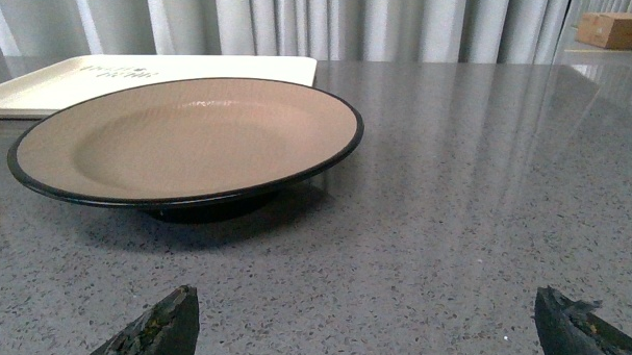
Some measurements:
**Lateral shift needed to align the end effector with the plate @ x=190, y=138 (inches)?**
Left: 4.6 in

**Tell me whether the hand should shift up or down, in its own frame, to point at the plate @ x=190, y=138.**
Down

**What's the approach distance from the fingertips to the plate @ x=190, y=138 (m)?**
0.238 m

